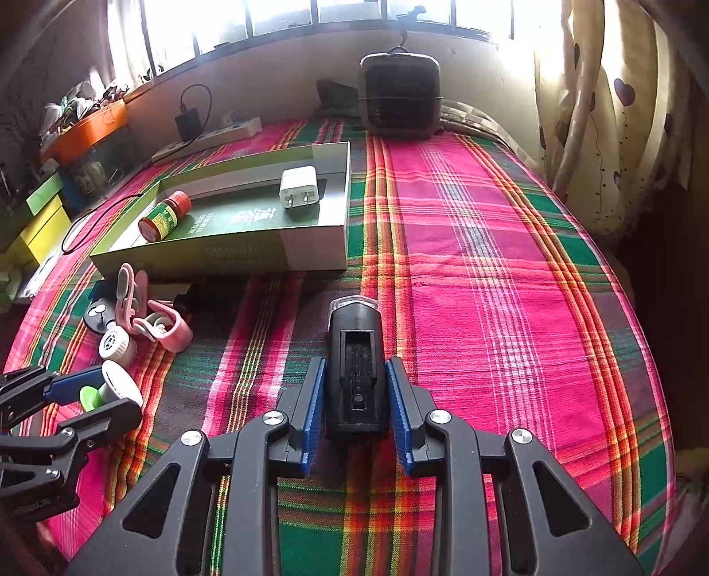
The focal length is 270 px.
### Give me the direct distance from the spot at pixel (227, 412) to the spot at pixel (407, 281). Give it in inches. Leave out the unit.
5.0

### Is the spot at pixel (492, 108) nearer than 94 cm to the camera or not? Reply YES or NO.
YES

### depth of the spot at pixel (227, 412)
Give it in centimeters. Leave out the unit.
11.9

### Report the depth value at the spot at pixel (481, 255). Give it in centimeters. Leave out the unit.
17.6

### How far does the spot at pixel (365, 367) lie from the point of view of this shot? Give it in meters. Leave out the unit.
0.110

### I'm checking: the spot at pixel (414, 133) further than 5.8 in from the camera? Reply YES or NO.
YES

